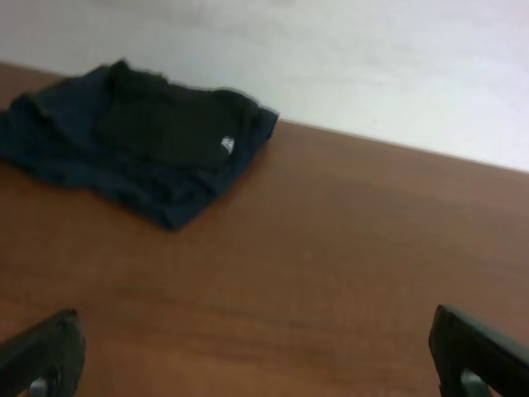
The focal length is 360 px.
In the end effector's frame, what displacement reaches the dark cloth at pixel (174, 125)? 9.5 cm left; 2.8 cm down; 31.9 cm forward.
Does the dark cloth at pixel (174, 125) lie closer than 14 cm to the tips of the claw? No.
